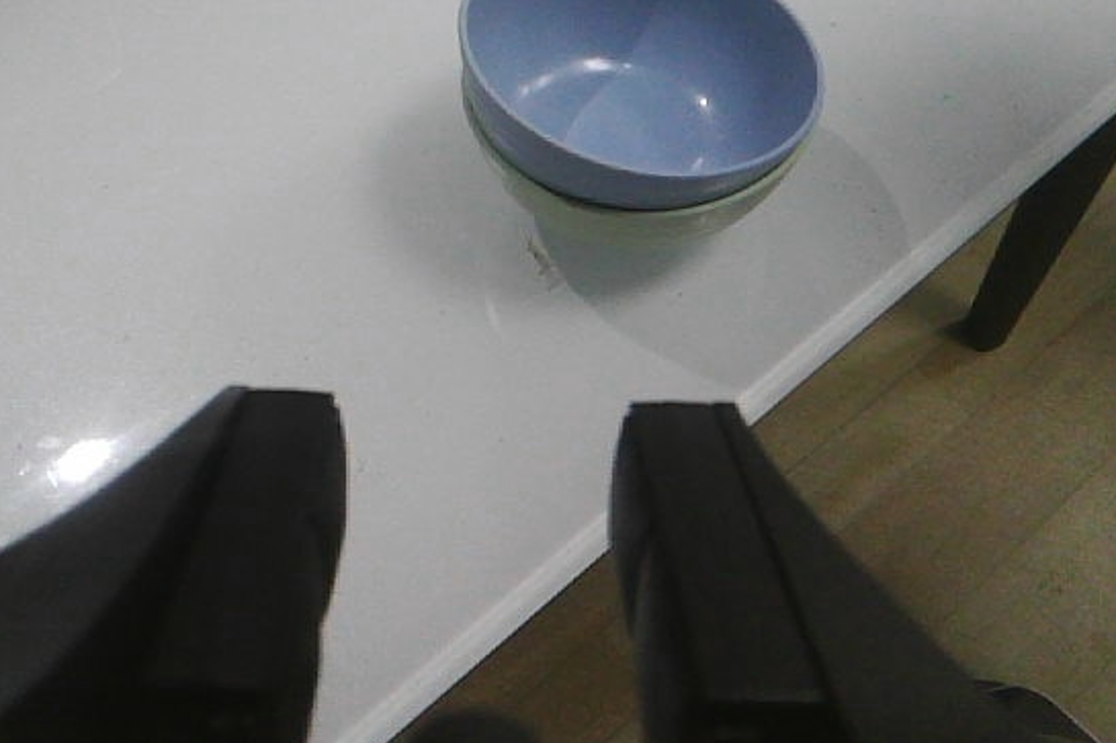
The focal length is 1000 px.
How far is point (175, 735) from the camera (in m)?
0.076
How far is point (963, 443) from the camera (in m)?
1.165
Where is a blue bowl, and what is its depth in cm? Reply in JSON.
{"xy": [637, 74], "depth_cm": 42.9}
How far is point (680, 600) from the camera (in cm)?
8.4
